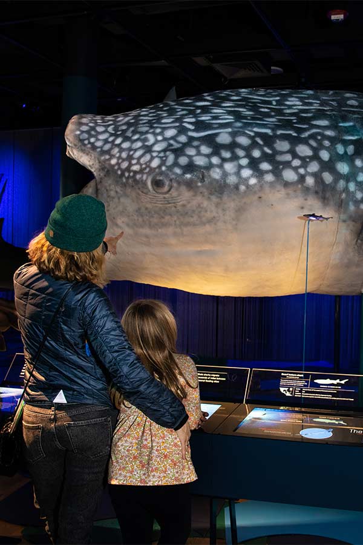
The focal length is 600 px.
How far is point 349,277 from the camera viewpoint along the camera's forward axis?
2236 millimetres

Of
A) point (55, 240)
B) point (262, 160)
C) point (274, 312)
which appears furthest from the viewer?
point (274, 312)

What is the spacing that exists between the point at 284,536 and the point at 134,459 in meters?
1.23

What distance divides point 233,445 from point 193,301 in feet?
10.7

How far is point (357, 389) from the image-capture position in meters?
2.55

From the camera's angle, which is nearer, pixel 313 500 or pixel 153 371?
pixel 153 371

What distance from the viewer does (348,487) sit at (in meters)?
2.01

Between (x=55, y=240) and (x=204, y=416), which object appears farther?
(x=204, y=416)

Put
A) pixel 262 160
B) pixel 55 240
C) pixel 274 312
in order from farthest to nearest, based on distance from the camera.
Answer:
pixel 274 312 → pixel 262 160 → pixel 55 240

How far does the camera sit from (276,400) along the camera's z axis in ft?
8.36

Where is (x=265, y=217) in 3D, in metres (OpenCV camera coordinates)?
(0.28, -0.19, 2.03)

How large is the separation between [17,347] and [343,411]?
4.20m

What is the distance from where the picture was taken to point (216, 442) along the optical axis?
2.12 meters

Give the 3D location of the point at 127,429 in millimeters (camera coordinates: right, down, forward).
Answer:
(-148, 433, 1664)

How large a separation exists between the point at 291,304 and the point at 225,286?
3095mm

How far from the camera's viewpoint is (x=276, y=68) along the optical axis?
4.30 meters

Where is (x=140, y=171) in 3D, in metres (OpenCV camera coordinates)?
(-0.14, -0.35, 2.07)

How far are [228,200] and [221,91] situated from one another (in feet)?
1.89

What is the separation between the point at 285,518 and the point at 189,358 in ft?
4.19

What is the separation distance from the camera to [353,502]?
2.01 meters

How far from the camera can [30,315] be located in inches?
59.5

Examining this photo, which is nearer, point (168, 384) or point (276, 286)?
point (168, 384)

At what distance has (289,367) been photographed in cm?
529
